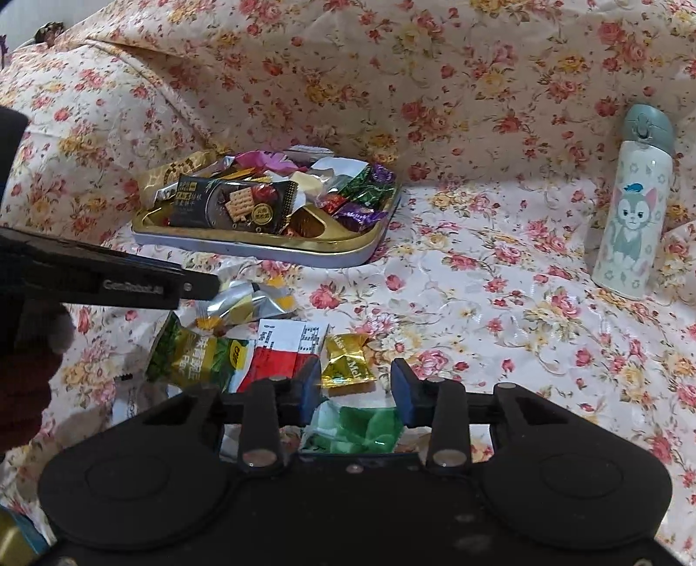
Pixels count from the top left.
I want to know how far the white cartoon-cat bottle seen at (x=630, y=217) is from the camera. Measure in cm.
21.6 centimetres.
I want to know how far the silver-yellow packet seen at (x=243, y=304) is from the camera. Measure in cm.
22.2 centimetres.
I want to know how far the red-white packet seen at (x=282, y=352) is from the camera. Measure in cm.
19.3 centimetres.
I want to know how far the green-yellow packet seen at (x=200, y=357) is from the camera. Measure in cm.
17.2 centimetres.
I want to know how far point (x=617, y=166) is from the camera. Measure in cm.
23.1 centimetres.
I want to know how far point (x=608, y=386) is from the camera. Measure in cm.
16.4 centimetres.
How far off is the black cracker packet seen at (x=230, y=204) from whoever took this picture? Measure in cm.
27.8 centimetres.
In this picture, how far from the camera is the gold tray seen at (x=261, y=250)? Measure in cm.
26.6 centimetres.
